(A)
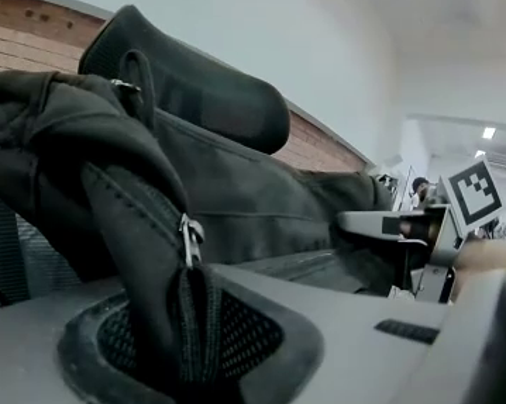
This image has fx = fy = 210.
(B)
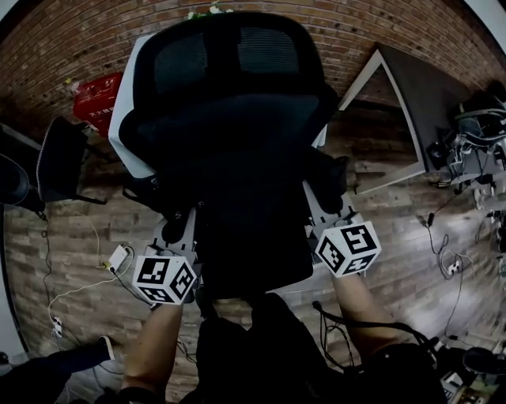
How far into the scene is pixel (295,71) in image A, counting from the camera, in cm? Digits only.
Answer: 115.0
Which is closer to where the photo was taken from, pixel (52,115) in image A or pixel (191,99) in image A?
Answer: pixel (52,115) in image A
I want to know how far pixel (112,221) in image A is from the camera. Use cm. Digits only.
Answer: 8.1
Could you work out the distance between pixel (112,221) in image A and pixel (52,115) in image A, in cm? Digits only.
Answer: 6.5
